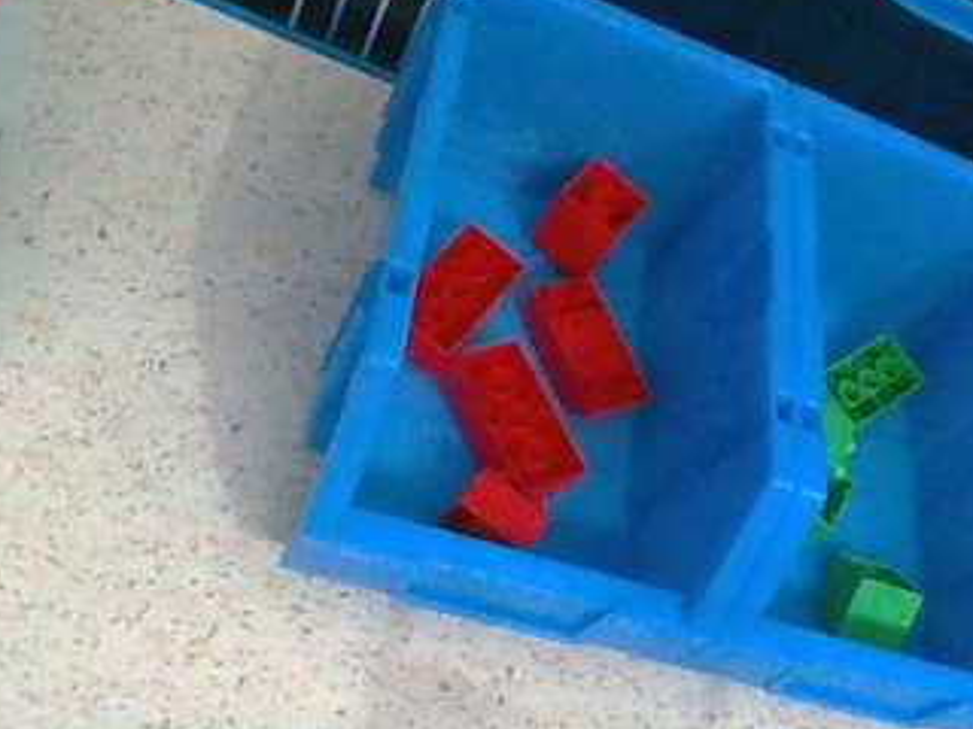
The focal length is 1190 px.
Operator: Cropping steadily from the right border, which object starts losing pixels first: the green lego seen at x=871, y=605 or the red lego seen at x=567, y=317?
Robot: the green lego
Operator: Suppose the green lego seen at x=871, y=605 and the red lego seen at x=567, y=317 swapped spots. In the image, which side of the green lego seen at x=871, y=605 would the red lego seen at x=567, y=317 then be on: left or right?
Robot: right
